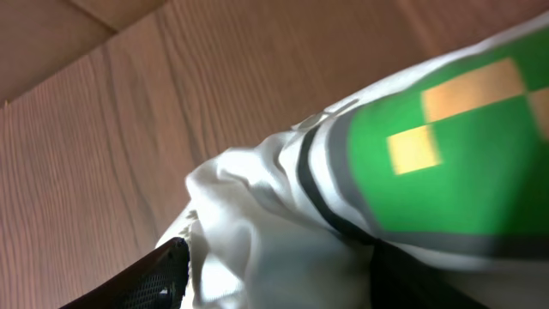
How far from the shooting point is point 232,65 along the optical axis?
235 mm

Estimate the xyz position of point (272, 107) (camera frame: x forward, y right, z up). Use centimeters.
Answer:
(21.9, -0.4, 3.7)

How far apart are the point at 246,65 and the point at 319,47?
6.1 centimetres

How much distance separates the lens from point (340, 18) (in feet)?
0.701

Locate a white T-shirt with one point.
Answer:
(258, 215)

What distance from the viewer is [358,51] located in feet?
0.675

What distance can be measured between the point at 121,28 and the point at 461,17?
300mm

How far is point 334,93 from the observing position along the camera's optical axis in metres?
0.206

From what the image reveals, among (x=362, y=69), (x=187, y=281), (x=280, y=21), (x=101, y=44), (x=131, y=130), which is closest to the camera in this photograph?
(x=187, y=281)

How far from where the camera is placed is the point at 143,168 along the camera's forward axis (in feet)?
0.810

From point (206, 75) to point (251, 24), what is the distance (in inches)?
2.30

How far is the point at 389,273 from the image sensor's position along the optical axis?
0.262ft

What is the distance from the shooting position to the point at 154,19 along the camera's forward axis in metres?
0.269

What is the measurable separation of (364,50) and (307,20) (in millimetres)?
53

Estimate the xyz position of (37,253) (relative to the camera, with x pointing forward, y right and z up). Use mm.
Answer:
(269, -234, -96)

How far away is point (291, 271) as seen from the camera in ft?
0.290

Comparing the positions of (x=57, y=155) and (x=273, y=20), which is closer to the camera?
(x=273, y=20)
